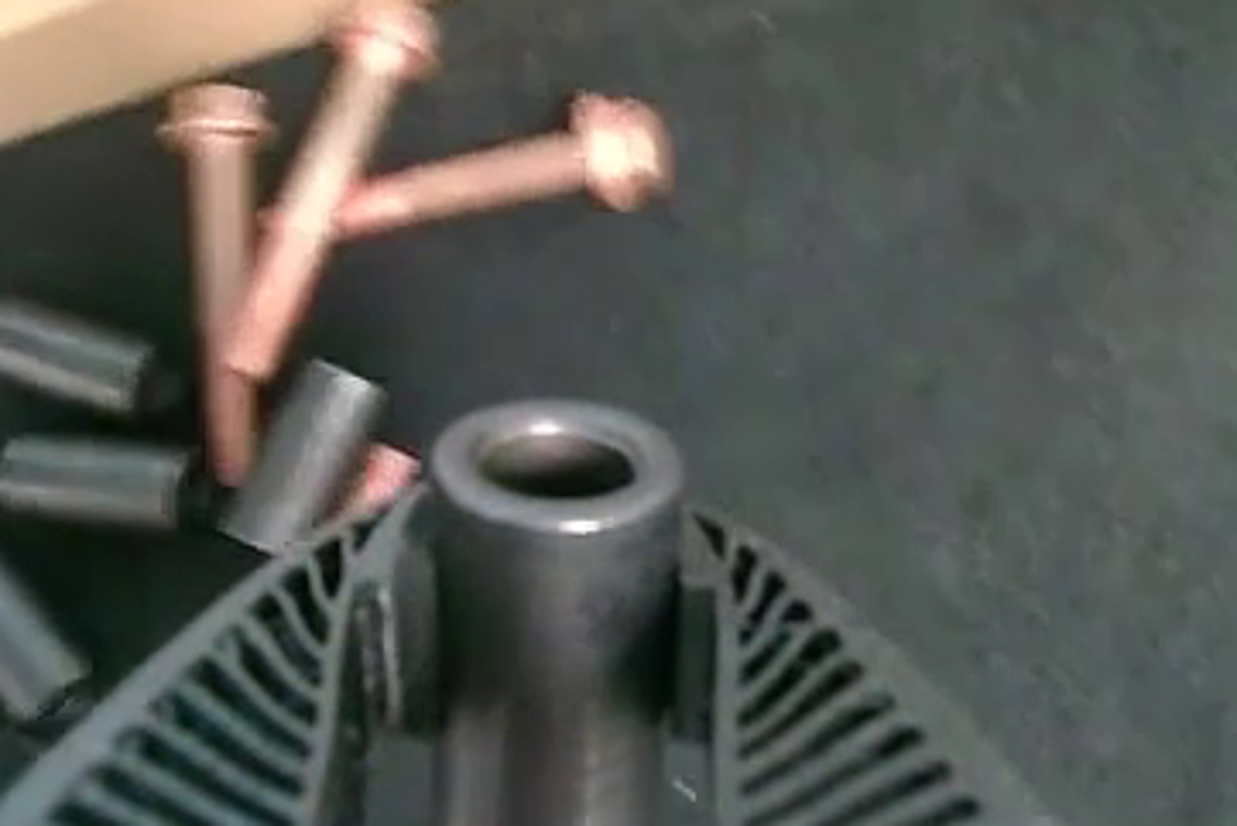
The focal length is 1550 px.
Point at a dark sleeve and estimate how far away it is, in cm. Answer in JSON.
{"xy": [553, 663], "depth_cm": 12.5}
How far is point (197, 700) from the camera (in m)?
0.10
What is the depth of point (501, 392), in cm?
28.6
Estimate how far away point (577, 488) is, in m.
0.14
